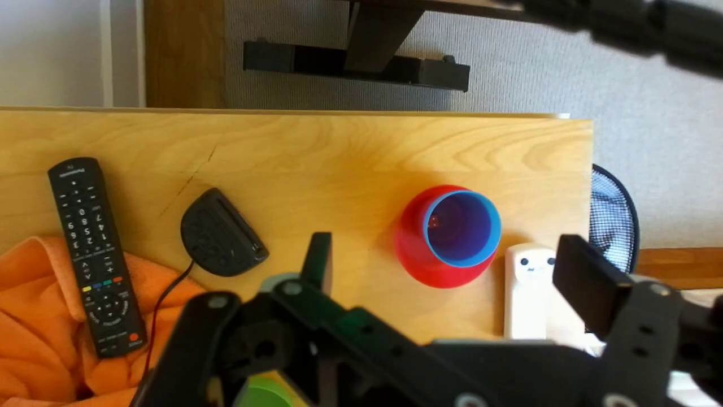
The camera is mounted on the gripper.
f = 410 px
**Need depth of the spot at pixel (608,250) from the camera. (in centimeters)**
about 90.7 cm

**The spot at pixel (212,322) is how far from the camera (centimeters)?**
about 9.9 cm

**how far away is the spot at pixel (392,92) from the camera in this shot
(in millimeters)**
about 1259 mm

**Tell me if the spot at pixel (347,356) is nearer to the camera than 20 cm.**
yes

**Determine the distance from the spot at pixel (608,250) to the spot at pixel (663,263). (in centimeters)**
about 70.3 cm

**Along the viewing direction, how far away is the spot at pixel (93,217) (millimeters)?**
about 438 mm

